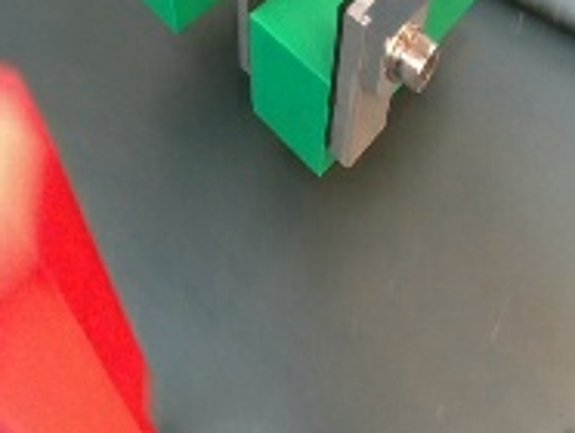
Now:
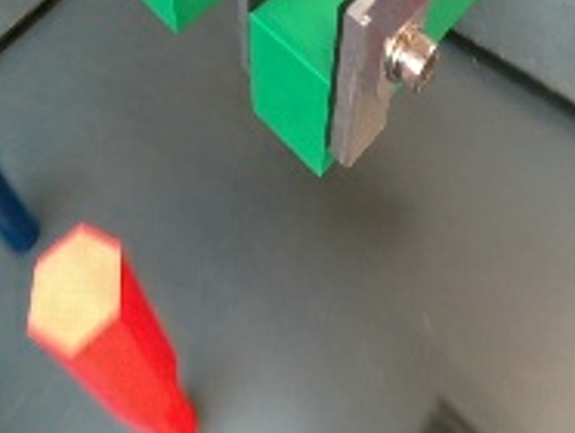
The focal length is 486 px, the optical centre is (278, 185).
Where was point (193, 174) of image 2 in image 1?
[174, 143]
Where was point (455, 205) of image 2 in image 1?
[519, 182]
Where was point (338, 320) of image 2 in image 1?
[376, 329]
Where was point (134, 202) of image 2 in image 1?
[94, 176]
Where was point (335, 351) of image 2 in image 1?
[374, 371]
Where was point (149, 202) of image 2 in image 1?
[115, 176]
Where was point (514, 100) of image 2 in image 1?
out of view
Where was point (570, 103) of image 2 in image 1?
out of view
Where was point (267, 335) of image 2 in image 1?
[278, 351]
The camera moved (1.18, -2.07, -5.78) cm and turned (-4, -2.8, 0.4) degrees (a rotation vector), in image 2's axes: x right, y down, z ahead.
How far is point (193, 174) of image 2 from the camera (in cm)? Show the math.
In image 1: (174, 143)
Lens distortion: small, but non-square pixels can throw off triangulation
Depth by eye ≈ 24.1 cm
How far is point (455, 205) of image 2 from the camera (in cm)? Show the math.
In image 1: (519, 182)
Lens distortion: small
With the camera's turn undone = (519, 182) rotated by (4, 2.8, -0.4) degrees = (550, 146)
Parallax in x = 550 - 455 = 95 px
Pixels from centre = 550 - 278 = 272 px
Depth = (focal length × move right - pixels from centre × move ahead) / parallax = (486 × 1.18 - 272 × (-5.78)) / 95 = (573.48 - (-1572.16)) / 95 = 2145.64 / 95 = 22.6 cm
